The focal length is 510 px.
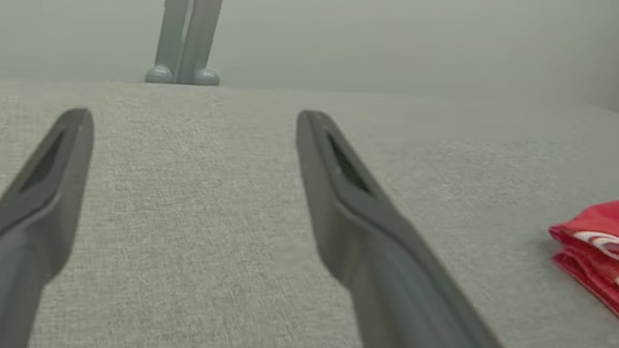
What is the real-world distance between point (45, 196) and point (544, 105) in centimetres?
61.3

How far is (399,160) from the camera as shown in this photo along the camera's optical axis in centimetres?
38.9

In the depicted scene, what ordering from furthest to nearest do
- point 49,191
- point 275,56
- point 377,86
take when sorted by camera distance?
1. point 377,86
2. point 275,56
3. point 49,191

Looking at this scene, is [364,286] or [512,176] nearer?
[364,286]

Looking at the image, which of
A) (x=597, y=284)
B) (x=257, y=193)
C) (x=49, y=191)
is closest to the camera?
(x=49, y=191)

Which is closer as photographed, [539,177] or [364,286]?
[364,286]

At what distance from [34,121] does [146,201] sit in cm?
10.1

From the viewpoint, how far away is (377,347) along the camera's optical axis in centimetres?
7.7

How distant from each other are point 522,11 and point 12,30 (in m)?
0.80

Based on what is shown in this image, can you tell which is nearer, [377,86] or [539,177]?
[539,177]

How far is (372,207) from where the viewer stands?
0.09 metres

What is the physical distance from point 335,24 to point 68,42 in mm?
395

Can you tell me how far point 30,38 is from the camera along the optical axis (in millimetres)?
580

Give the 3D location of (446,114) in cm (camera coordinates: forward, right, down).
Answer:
(49.8, 12.0, -5.6)

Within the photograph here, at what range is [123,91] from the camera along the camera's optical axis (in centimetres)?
36.1

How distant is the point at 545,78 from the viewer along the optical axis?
3.412ft

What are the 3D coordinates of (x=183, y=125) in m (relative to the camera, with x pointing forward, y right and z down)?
(0.341, -0.085, -0.033)

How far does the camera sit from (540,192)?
0.41 metres

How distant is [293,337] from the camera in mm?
232

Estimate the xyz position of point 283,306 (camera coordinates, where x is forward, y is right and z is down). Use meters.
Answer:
(0.242, -0.013, 0.059)

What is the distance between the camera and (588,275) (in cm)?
33.6

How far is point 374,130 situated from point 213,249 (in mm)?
208

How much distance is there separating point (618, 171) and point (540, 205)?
0.14m
